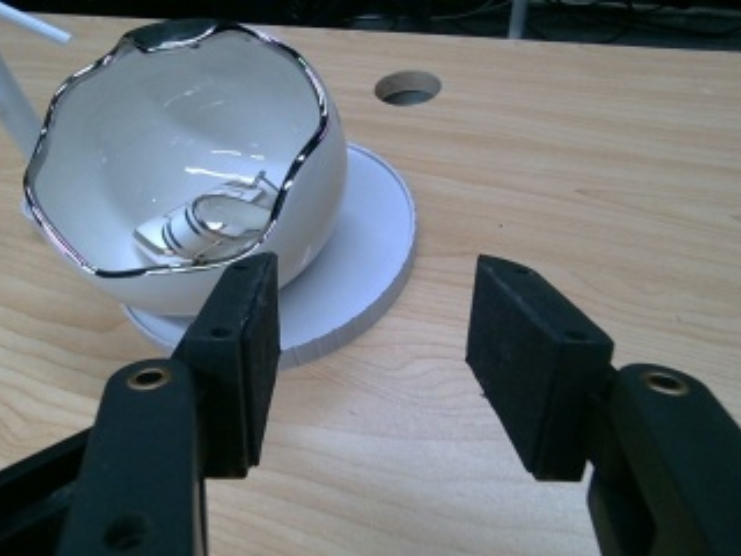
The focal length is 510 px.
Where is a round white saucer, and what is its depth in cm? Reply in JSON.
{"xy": [343, 290], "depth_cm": 24.1}
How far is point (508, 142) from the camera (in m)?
0.32
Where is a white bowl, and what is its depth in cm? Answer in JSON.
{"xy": [186, 167], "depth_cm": 26.6}
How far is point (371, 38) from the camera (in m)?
0.44
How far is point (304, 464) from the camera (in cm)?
20.4
